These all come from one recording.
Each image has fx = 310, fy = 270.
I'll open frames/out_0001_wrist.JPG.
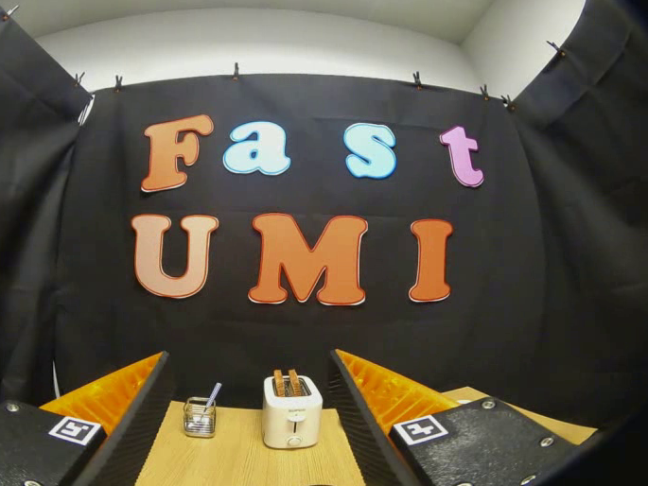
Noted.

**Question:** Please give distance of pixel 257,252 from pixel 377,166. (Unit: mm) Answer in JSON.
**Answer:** {"value_mm": 499}

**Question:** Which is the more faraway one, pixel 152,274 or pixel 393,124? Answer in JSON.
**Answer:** {"value": "pixel 393,124"}

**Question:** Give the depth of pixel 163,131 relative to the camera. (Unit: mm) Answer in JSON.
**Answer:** {"value_mm": 936}

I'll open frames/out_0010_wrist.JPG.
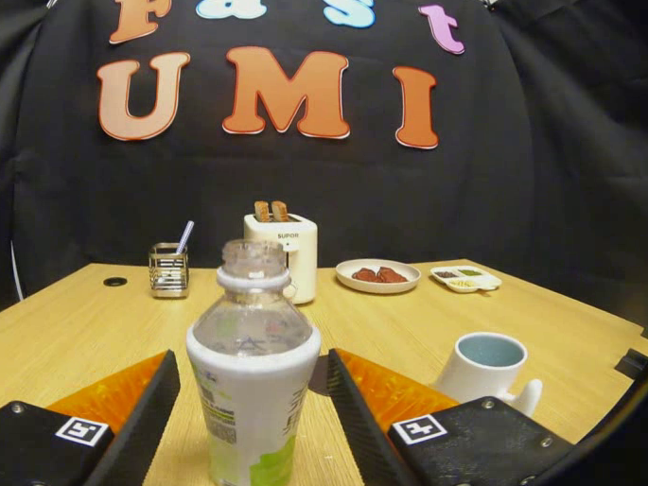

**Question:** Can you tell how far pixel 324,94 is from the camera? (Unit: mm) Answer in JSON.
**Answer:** {"value_mm": 724}

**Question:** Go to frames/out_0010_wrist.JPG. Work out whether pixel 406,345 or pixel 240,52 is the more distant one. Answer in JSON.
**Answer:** {"value": "pixel 240,52"}

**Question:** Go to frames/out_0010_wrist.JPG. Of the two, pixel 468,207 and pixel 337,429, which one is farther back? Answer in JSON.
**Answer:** {"value": "pixel 468,207"}

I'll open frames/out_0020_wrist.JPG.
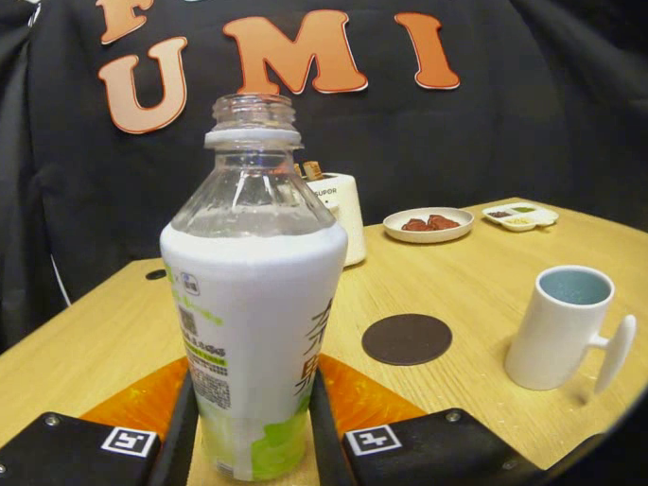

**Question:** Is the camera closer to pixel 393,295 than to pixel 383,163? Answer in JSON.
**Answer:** {"value": true}

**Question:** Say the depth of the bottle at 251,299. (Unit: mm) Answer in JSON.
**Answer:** {"value_mm": 79}

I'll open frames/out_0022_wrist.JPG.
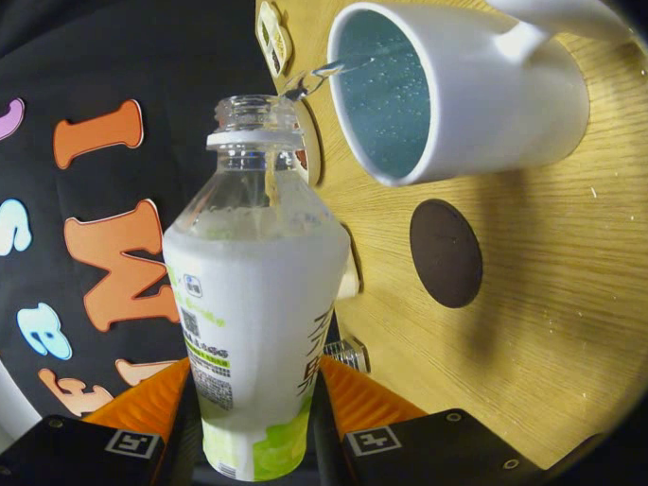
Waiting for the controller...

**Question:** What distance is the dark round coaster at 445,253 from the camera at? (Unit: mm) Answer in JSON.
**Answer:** {"value_mm": 244}

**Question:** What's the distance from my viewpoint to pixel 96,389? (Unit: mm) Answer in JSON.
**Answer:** {"value_mm": 657}

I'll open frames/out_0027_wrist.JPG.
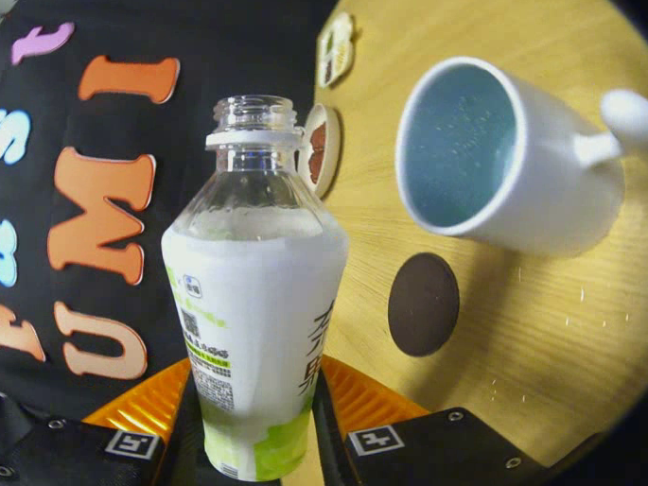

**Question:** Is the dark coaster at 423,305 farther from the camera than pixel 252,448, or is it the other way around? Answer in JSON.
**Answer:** {"value": "dark coaster at 423,305"}

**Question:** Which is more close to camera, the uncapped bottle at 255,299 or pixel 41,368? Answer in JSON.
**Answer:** {"value": "uncapped bottle at 255,299"}

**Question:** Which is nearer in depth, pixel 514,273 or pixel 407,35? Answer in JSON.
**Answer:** {"value": "pixel 514,273"}

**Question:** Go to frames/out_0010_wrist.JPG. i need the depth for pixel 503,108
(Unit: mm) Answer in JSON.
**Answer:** {"value_mm": 940}

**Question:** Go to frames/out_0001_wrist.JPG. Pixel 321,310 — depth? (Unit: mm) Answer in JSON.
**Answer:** {"value_mm": 849}

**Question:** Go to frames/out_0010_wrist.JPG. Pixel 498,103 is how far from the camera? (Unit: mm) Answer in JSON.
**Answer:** {"value_mm": 931}

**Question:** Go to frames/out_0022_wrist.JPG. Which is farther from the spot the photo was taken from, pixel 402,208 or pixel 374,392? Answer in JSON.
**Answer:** {"value": "pixel 402,208"}

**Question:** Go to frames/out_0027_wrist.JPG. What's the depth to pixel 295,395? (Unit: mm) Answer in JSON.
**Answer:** {"value_mm": 106}

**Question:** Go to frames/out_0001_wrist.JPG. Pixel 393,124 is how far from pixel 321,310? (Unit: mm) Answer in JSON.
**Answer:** {"value_mm": 799}

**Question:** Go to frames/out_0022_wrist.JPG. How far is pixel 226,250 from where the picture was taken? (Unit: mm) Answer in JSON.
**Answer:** {"value_mm": 76}

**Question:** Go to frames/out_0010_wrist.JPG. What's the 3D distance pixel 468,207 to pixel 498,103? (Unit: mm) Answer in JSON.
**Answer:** {"value_mm": 505}

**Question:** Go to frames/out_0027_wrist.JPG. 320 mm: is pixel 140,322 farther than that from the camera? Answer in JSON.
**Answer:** {"value": true}

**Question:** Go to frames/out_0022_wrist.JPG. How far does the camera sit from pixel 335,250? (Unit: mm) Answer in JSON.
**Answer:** {"value_mm": 90}

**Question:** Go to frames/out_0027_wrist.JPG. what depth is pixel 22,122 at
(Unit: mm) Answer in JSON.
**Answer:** {"value_mm": 479}

